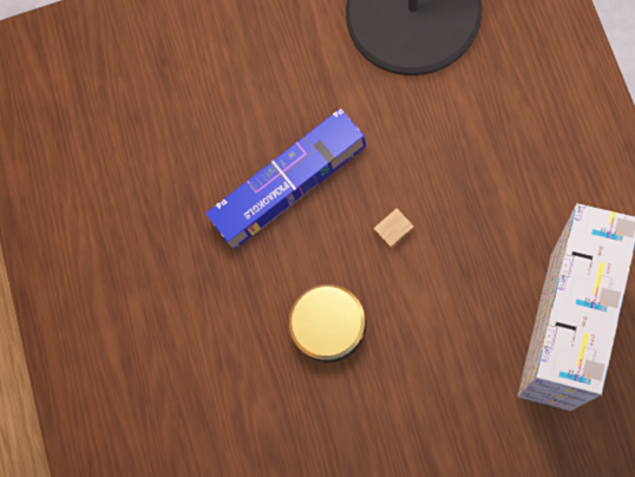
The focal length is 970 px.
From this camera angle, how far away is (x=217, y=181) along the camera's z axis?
3.847 feet

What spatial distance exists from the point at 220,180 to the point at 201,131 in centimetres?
6.7

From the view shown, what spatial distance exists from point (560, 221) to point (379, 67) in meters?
0.283

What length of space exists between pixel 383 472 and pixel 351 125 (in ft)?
1.294

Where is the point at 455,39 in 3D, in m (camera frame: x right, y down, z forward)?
(0.164, -0.237, 1.161)

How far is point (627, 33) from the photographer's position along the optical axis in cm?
181.8

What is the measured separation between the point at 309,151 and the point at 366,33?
0.555ft

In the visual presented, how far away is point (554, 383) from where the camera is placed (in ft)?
2.849

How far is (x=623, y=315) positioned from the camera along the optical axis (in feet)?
3.533

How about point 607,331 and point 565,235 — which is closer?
point 607,331

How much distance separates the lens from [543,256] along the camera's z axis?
1.104 meters

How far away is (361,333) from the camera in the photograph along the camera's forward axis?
1.075m

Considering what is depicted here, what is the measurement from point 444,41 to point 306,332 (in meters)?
0.385

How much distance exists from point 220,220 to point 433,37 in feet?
1.104

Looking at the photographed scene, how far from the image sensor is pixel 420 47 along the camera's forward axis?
45.80 inches

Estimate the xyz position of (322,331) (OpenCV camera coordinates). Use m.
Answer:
(0.006, 0.103, 1.078)

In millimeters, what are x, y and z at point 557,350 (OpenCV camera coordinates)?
(216, 100, 869)

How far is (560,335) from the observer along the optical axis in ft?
2.860

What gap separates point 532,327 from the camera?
3.562 ft
